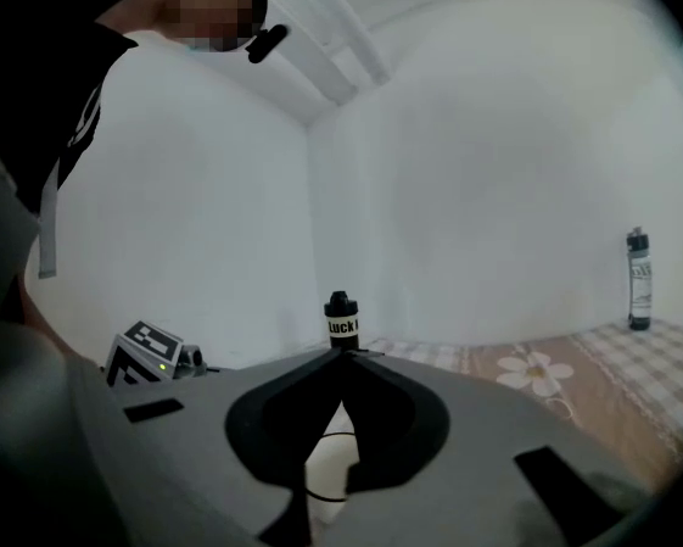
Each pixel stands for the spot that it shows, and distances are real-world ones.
Tell me the distance between the spot at pixel (452, 251) and the spot at pixel (485, 249).
Answer:
around 10.0 centimetres
Depth reading at the spot at pixel (298, 117)?
Answer:
around 79.4 centimetres
Is the gap between the camera and the spot at pixel (471, 256) smaller than 30 centimetres?
Answer:
no
Can you tell me whether the spot at pixel (284, 250) or the spot at pixel (410, 188) is closer to the camera?
Answer:
the spot at pixel (410, 188)
Tell me the distance from the viewpoint to the spot at pixel (322, 321).
Answer:
around 84.0 centimetres
I want to know how far the spot at pixel (485, 249) is from the camera.
Answer:
around 46.0 centimetres
Tell me if the spot at pixel (452, 251) is beyond 93 centimetres from the camera.
Answer:
no
